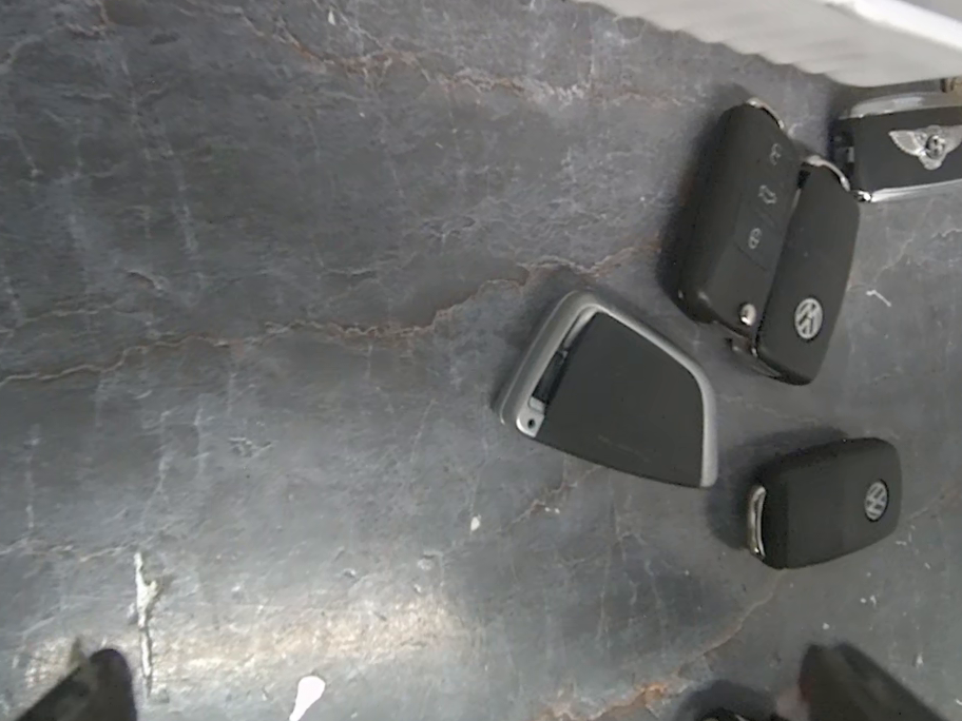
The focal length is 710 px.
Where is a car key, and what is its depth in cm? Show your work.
Position in the image: (824, 497)
Edges: (810, 450), (836, 556)
Size in pixels = √((836 - 810)² + (556 - 450)²) = 109 px
Actual size ≈ 3.6 cm
Distance = focal length × actual size / size in pixels = 710 × 3.6 / 109 = 23.4 cm
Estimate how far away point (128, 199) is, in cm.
15.0
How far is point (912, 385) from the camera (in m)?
0.279
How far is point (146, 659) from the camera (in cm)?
15.6
